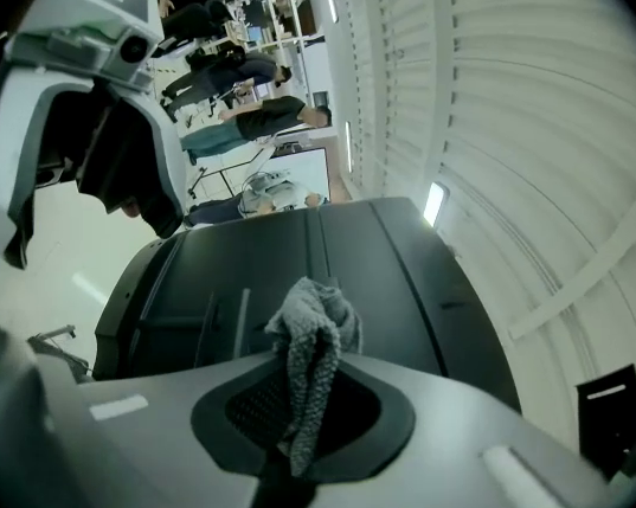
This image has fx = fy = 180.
Please report the distance between the lens and the spot at pixel column 184, row 351. In mm, please.
198
What's the additional depth of the spot at pixel column 318, row 227 compared with the spot at pixel column 309, row 400, in mm?
271
What distance is the spot at pixel column 181, row 345 from the camera at, in mm?
204
Given the spot at pixel column 236, row 267 and the spot at pixel column 398, row 140, return the one closer to the camera.
spot at pixel column 236, row 267
what depth is the spot at pixel column 423, row 325 at
In mm, please.
198
Please estimate how far the spot at pixel column 236, row 267 lies from the spot at pixel column 184, row 351. In mm, please.
157
Kindly provide the distance between the spot at pixel column 318, row 227 and the spot at pixel column 181, row 345. In mm, please.
302
